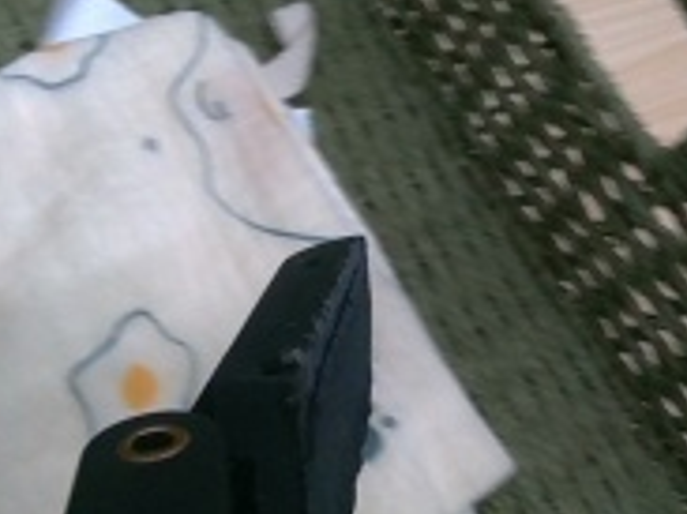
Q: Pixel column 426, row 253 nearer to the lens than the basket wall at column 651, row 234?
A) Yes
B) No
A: B
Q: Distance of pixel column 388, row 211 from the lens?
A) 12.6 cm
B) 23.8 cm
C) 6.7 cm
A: B
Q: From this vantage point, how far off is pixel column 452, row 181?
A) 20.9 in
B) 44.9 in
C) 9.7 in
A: C
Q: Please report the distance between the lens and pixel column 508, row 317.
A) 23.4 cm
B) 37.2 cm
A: A
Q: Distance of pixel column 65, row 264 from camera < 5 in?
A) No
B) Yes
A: A
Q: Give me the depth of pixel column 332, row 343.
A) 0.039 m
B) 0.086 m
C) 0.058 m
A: B
